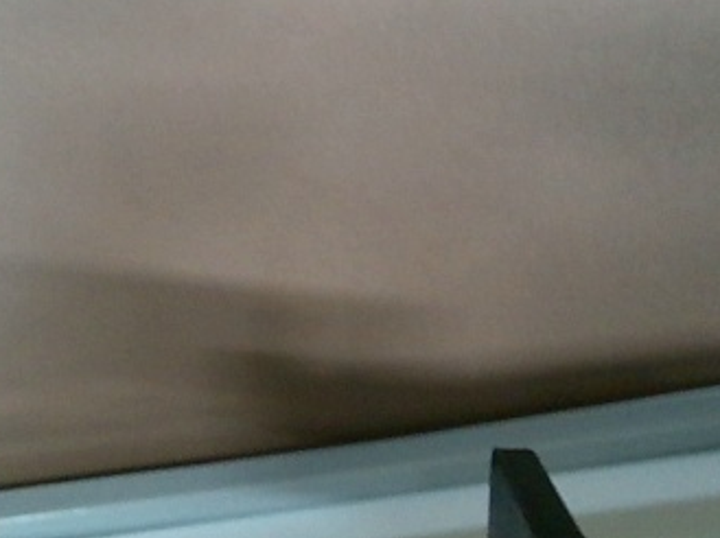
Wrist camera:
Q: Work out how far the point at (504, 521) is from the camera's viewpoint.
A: 14.9 cm.
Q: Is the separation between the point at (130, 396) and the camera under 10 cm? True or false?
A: False.
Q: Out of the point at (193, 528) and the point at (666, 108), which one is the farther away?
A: The point at (193, 528).
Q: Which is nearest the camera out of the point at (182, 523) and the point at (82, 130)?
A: The point at (82, 130).
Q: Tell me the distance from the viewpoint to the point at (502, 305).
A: 20.0 cm.
